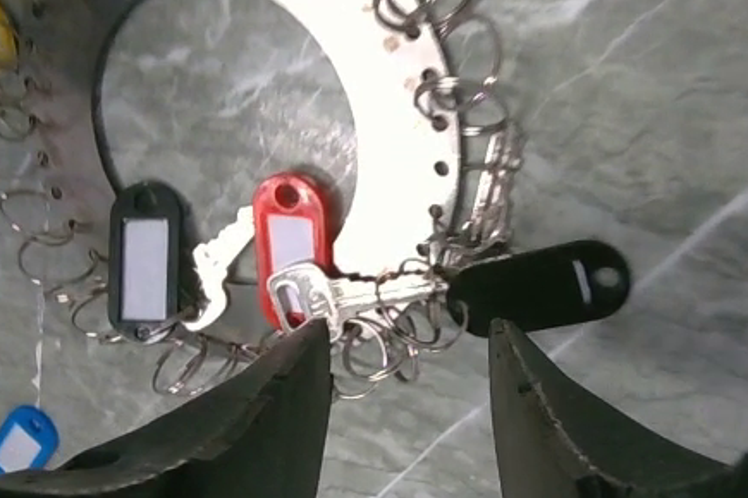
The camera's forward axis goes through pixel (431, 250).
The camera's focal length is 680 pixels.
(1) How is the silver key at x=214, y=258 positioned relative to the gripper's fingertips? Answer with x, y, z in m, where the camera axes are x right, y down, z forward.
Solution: (-0.060, -0.016, 0.056)
